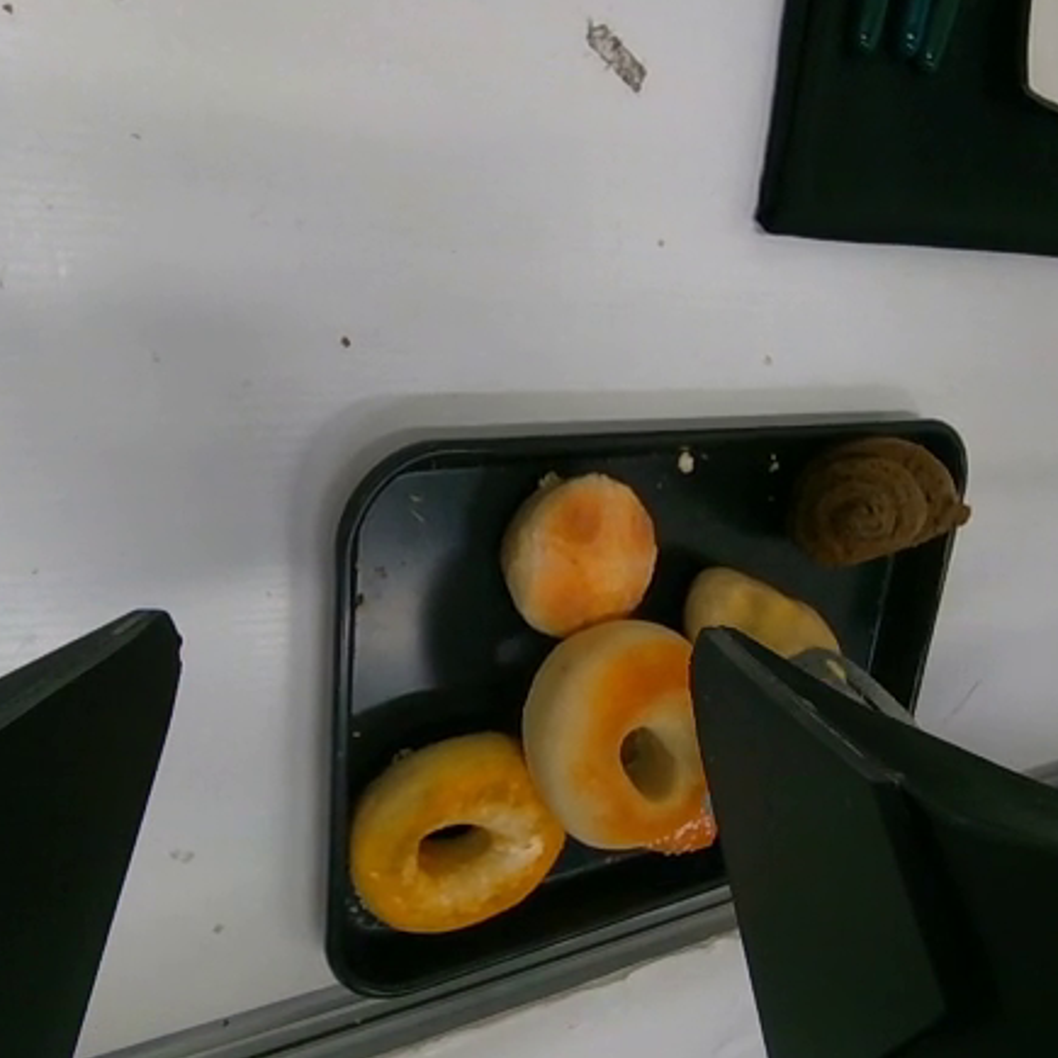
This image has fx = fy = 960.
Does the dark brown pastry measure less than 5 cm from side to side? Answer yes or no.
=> no
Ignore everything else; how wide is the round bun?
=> about 6.4 cm
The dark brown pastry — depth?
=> about 41.5 cm
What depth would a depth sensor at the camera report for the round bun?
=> about 36.2 cm
